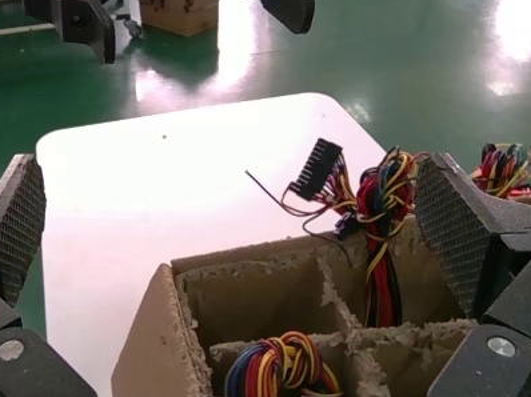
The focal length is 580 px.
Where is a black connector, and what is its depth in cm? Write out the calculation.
Pixel: (323, 159)
Edges: (300, 197), (332, 143)
Size in pixels = √((332 - 300)² + (197 - 143)²) = 63 px
Real size ≈ 4.9 cm
Distance = focal length · real size / size in pixels = 580 · 4.9 / 63 = 45.1 cm
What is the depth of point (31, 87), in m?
2.67
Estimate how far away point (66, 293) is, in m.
0.71
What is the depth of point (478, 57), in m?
2.90
